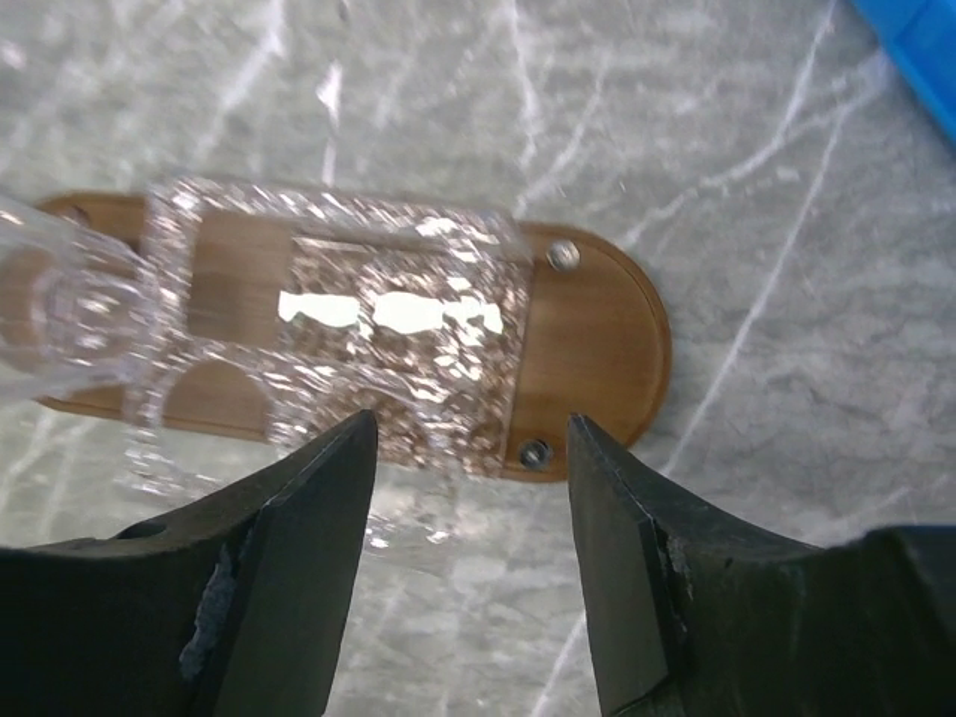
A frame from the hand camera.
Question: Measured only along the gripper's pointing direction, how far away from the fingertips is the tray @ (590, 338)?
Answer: Approximately 68 millimeters

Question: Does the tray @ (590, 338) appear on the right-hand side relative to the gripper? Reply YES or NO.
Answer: YES

